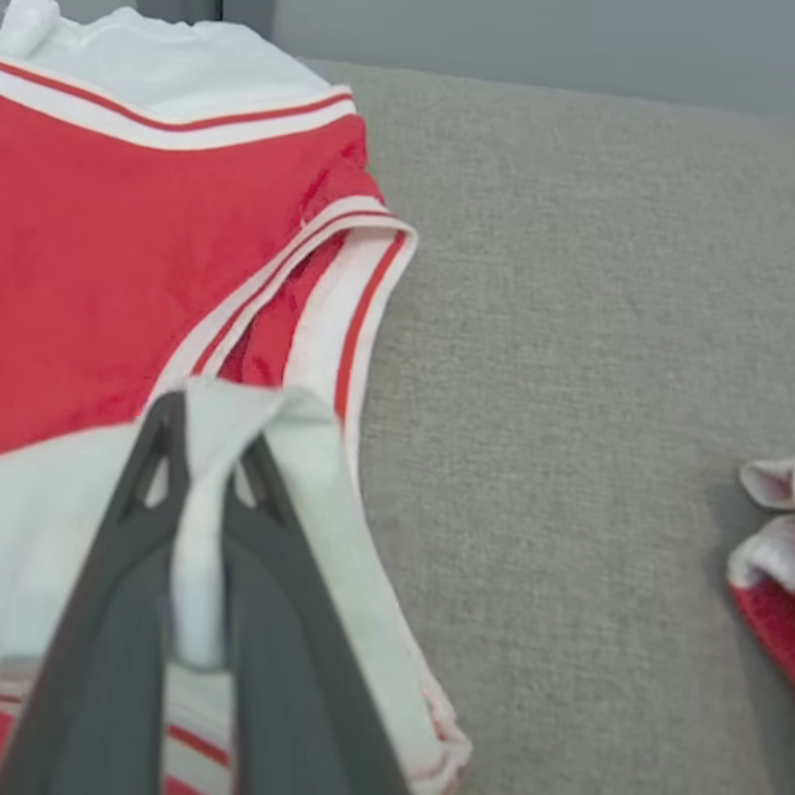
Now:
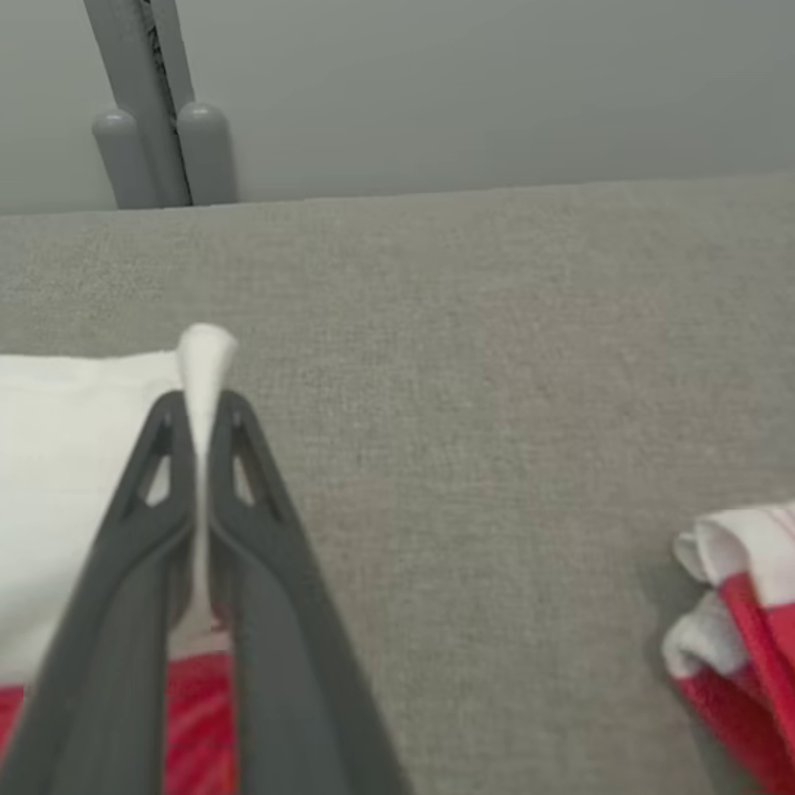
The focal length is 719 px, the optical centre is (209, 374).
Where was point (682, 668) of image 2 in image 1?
[743, 580]
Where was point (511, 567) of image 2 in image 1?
[591, 470]
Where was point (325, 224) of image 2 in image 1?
[421, 99]
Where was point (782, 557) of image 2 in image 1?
out of view
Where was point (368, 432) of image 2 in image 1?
[462, 322]
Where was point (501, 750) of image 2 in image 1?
[569, 632]
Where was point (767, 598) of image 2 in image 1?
out of view
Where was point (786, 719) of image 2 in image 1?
out of view
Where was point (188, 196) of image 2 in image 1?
hidden
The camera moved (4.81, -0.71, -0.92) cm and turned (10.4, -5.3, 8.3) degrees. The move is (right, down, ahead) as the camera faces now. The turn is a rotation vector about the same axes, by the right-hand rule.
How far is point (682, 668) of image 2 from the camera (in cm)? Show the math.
Match in image 1: (743, 580)
Lens distortion: too large to triangulate
Estimated depth ≈ 16.0 cm
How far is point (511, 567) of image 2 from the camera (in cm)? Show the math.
Match in image 1: (591, 470)
Lens distortion: small
With the camera's turn undone = (591, 470) rotated by (-10.4, 5.3, -8.3) degrees = (718, 549)
Shift in x = 718 - 511 = 207 px
Pixels from centre = 718 - 209 = 509 px
Depth = (focal length * move right - pixels from centre * move ahead) / shift = (719 * 4.81 - 509 * (-0.92)) / 207 = (3458.39 - (-468.28)) / 207 = 3926.67 / 207 = 19.0 cm
